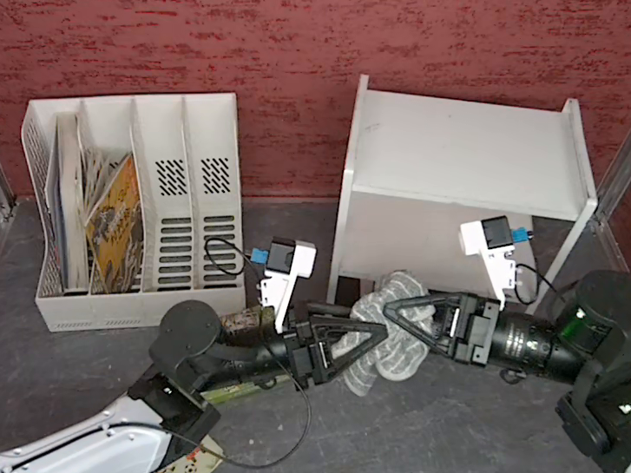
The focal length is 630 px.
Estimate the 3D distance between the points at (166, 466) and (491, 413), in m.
0.557
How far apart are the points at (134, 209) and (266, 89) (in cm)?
30.3
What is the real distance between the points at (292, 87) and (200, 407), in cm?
62.5
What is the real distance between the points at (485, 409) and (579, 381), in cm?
43.3
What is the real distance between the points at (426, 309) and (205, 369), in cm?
22.6
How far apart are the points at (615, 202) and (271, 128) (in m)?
0.697
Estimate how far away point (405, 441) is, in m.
0.930
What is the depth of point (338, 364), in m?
0.627
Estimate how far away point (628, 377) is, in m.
0.579
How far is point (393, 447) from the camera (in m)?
0.921
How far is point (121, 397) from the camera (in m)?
0.605
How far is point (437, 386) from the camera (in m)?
0.986
